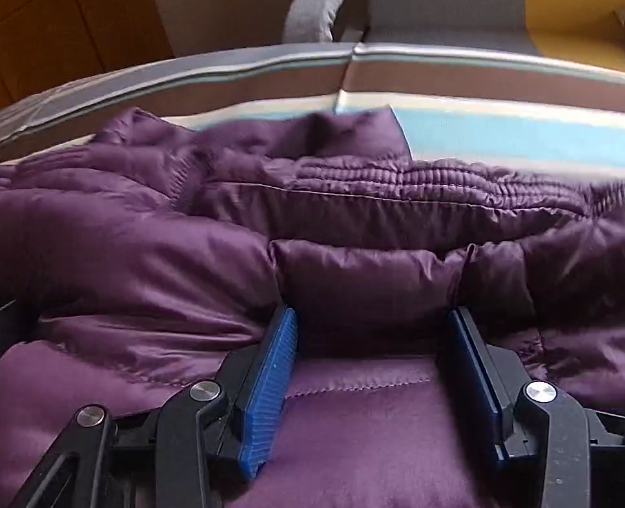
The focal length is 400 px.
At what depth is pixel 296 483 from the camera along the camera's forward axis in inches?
2.81

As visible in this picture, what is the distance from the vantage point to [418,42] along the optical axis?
2.330ft

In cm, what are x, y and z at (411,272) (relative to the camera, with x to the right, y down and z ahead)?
(2.7, 0.5, 10.6)

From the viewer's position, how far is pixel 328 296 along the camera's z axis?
0.368 ft

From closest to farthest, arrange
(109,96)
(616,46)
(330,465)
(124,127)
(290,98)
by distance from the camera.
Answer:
(330,465) < (124,127) < (290,98) < (109,96) < (616,46)

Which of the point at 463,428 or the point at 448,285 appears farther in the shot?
the point at 448,285

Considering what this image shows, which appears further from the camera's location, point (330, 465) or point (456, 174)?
point (456, 174)

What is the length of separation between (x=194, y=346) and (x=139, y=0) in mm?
1680

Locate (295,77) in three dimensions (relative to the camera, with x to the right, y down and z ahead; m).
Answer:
(-0.015, -0.121, 0.257)

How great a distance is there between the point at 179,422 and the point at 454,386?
0.067 metres

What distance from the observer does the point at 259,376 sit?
85 mm

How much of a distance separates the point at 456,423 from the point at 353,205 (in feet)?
0.219

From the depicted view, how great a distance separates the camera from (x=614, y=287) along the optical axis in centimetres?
9.0

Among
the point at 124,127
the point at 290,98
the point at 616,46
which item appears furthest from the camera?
the point at 616,46

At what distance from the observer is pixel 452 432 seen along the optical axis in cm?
7.9

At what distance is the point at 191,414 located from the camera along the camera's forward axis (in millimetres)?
71

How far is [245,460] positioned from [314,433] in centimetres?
2.4

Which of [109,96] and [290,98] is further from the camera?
[109,96]

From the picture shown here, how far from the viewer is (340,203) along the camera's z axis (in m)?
0.117

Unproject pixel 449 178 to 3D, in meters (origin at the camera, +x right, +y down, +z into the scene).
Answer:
(0.041, -0.023, 0.113)

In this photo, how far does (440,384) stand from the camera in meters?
0.097

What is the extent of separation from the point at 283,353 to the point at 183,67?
311mm

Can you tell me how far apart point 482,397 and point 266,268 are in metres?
0.069
